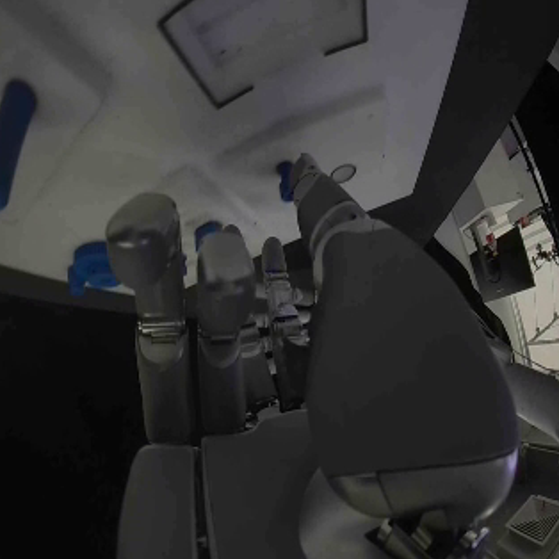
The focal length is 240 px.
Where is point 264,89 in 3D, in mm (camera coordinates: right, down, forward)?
(-10, -75, 106)

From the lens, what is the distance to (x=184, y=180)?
5.82 inches

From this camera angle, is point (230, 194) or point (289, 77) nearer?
point (289, 77)

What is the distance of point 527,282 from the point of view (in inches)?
37.21

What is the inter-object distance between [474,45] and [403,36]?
5.5 cm

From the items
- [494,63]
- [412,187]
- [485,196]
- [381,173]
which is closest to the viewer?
[494,63]

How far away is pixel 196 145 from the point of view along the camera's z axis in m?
0.127

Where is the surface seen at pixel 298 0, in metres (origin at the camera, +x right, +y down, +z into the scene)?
(0.003, -0.074, 0.059)

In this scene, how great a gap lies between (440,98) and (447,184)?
0.509 ft

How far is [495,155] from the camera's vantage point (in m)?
1.056

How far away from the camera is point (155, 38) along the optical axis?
70 mm

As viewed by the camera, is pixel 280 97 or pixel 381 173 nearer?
pixel 280 97

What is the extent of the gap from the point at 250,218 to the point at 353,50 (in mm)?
137

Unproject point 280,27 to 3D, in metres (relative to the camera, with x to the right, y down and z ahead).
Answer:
(-0.003, -0.071, 0.067)

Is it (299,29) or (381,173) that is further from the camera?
(381,173)

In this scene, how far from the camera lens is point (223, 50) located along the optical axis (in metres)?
0.070

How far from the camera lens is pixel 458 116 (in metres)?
0.136

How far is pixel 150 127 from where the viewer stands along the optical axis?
0.107m

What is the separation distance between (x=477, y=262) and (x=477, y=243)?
0.533 feet

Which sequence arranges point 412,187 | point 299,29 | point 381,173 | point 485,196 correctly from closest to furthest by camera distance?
point 299,29 → point 381,173 → point 412,187 → point 485,196

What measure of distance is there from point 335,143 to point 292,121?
0.035 meters

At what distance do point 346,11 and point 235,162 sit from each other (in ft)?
0.324

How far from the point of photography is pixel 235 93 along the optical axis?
87 mm
